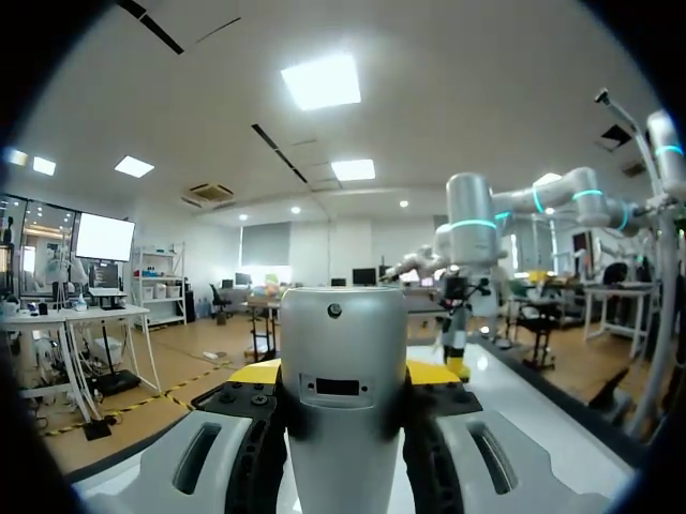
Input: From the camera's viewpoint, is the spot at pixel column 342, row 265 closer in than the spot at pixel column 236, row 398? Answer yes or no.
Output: no
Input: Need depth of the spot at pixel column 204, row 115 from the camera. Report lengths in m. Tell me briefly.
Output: I'd estimate 1.59 m.
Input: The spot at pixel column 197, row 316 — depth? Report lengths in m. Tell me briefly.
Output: It's roughly 4.31 m from the lens.
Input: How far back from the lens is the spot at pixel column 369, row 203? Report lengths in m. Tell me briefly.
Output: Maybe 4.59 m.
